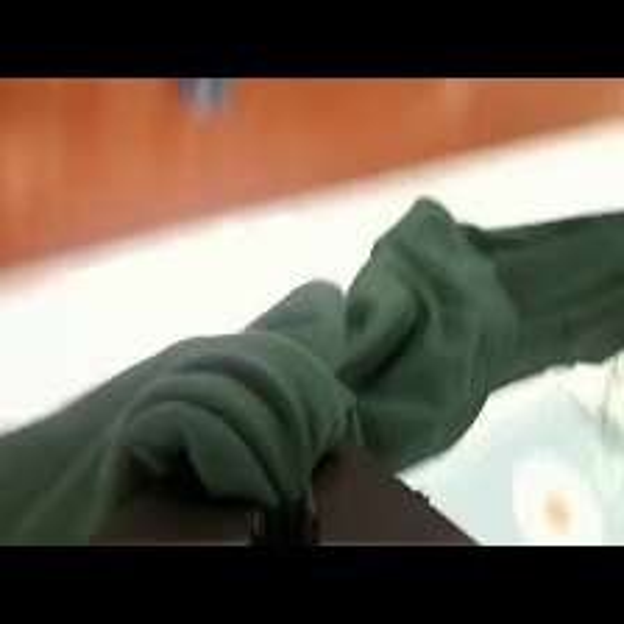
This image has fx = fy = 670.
Is point column 193, row 246 more distant from the camera than 1800 millimeters? Reply YES or NO.
NO
Is point column 266, row 293 more distant from the camera than 1200 millimeters? Reply YES or NO.
NO
Is point column 603, row 435 more distant from the camera than 400 millimeters? Reply YES or NO.
YES
Is point column 474, row 196 more distant from the camera than 2000 millimeters? Reply YES or NO.
NO
